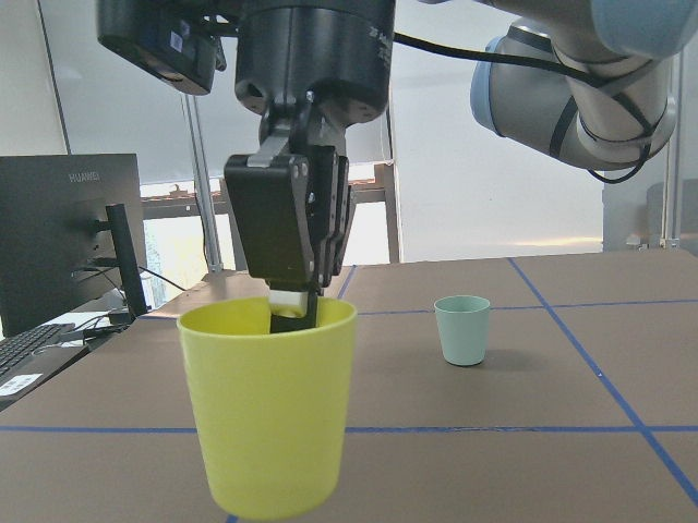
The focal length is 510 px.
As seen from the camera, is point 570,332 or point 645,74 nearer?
point 645,74

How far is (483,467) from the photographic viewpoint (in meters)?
0.495

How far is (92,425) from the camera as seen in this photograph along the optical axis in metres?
0.642

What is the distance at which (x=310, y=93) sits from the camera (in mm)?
262

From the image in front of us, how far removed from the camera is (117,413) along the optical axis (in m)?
0.666

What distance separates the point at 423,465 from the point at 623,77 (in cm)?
38.4

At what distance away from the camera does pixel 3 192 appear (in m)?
0.824

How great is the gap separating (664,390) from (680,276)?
0.525 metres

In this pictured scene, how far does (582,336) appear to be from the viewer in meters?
0.777

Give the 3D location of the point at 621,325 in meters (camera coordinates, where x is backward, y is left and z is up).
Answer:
(-0.807, -0.434, -0.098)

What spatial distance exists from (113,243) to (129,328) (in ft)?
0.677

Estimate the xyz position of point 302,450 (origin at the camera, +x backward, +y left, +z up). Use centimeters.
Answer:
(-25.7, 2.4, -9.5)

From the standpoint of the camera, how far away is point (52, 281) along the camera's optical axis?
3.036 ft

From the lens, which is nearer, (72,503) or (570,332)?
(72,503)

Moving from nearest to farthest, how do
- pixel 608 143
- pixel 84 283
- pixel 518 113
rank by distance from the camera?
1. pixel 608 143
2. pixel 518 113
3. pixel 84 283

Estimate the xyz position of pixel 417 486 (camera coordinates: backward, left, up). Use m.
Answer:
(-0.477, -0.064, -0.210)

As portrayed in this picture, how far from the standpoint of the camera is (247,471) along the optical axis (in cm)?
25.6

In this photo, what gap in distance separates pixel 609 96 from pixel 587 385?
1.309 ft

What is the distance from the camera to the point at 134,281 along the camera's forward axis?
1.106 metres

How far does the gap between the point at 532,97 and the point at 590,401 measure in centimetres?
36.5

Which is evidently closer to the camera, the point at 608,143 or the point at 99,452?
the point at 608,143

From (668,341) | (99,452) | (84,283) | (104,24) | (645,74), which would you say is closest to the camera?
(104,24)

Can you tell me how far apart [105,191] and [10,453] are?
25.09 inches
